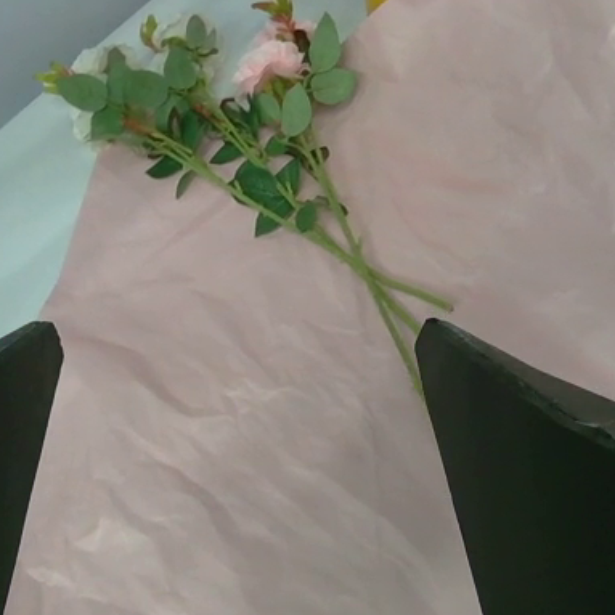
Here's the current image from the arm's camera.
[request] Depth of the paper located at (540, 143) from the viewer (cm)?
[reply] ~44.0 cm
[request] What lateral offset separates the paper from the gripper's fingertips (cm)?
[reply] 21.1 cm right
